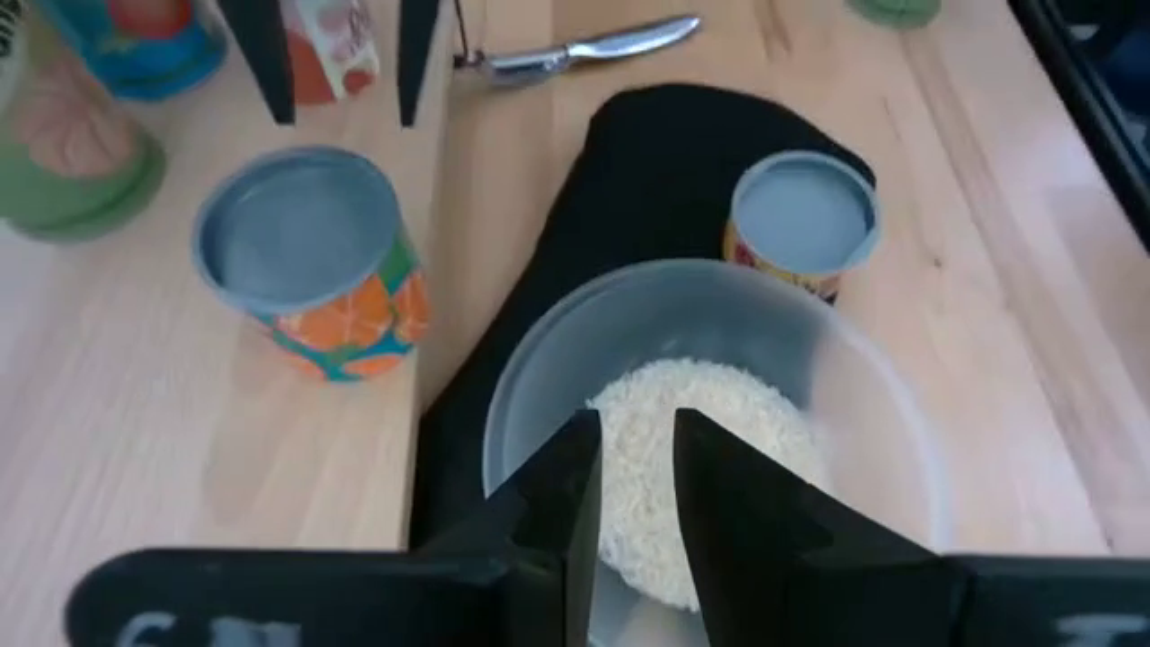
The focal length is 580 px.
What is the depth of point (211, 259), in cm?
18.1
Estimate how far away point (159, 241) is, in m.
0.249
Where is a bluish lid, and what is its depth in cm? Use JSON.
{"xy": [804, 205], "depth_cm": 26.7}
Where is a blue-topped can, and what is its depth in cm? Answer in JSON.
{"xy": [150, 44], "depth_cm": 26.5}
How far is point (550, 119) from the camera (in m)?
0.348
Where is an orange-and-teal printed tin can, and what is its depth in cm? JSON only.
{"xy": [300, 245], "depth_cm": 19.1}
